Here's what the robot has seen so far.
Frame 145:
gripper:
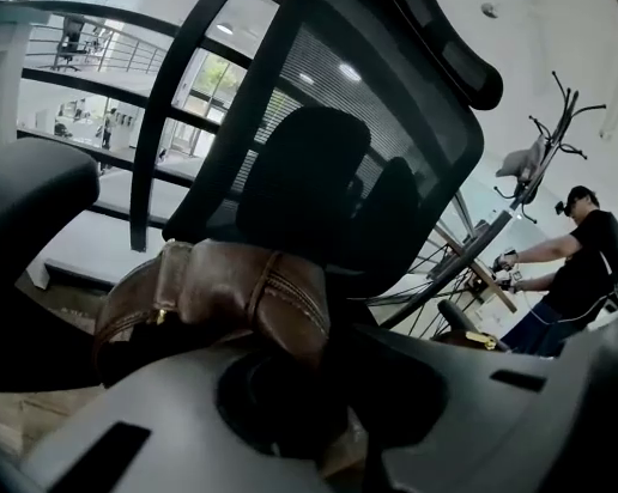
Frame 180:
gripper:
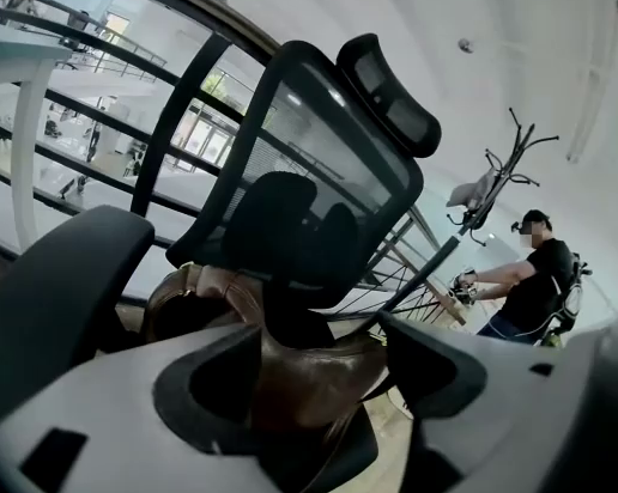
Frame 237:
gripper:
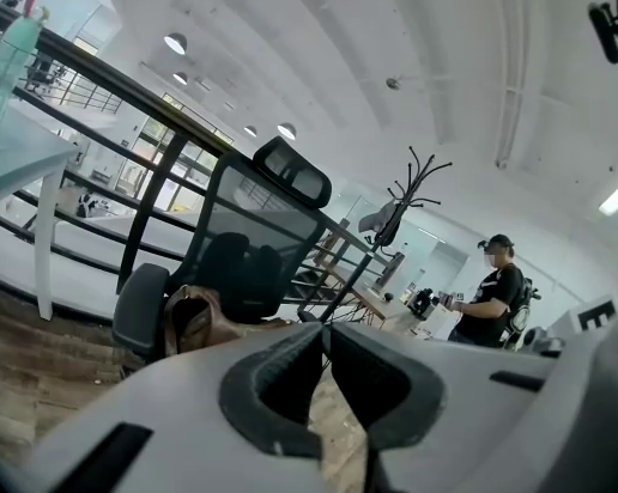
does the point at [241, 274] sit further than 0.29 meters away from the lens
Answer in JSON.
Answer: {"estimate": true}
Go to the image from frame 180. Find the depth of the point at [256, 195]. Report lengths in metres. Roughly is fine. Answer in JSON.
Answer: {"estimate_m": 0.33}
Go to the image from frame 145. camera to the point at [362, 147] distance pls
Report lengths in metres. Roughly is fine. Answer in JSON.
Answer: {"estimate_m": 0.24}
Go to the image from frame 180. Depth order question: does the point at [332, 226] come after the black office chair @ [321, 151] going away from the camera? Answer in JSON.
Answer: {"estimate": true}
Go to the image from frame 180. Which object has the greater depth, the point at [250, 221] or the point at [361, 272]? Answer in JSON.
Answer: {"estimate": "point at [361, 272]"}
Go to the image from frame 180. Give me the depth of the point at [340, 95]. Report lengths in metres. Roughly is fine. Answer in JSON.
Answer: {"estimate_m": 0.30}
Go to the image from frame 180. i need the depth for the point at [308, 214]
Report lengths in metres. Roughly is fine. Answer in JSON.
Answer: {"estimate_m": 0.38}
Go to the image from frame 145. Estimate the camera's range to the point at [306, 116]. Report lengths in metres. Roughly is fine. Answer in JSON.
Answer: {"estimate_m": 0.19}
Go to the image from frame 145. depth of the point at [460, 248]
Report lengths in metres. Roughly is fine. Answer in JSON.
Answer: {"estimate_m": 0.62}
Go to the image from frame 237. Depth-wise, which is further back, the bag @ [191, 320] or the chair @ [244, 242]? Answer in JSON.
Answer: {"estimate": "chair"}
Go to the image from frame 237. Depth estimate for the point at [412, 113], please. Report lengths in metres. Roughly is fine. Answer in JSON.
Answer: {"estimate_m": 2.38}
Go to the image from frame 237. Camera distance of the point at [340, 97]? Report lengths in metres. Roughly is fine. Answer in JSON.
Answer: {"estimate_m": 3.03}
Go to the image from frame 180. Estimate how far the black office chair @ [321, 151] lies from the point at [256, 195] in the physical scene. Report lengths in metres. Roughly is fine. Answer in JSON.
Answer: {"estimate_m": 0.16}
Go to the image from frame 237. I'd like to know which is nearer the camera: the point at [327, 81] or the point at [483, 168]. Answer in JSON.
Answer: {"estimate": "point at [483, 168]"}
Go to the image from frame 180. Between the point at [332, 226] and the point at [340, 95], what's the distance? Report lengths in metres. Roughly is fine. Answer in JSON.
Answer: {"estimate_m": 0.30}
